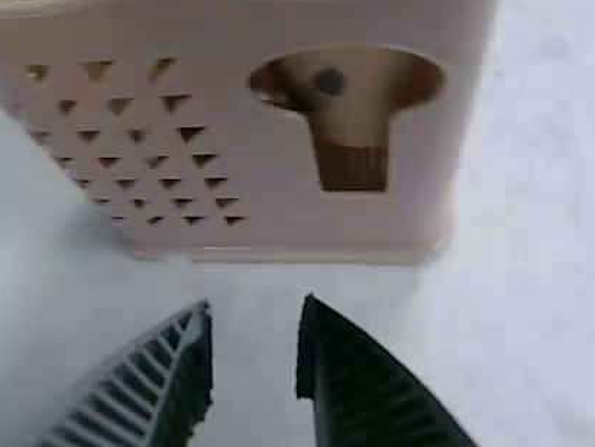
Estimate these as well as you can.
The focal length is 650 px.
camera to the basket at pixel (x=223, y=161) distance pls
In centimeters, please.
Around 20.7 cm
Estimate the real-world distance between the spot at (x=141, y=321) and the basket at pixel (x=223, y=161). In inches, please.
Around 3.9 in
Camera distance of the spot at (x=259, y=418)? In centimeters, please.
Around 25.0 cm
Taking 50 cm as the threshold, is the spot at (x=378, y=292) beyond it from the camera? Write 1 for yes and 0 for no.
0
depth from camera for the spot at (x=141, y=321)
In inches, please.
Around 10.8 in
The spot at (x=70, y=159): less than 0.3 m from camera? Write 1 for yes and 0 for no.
1
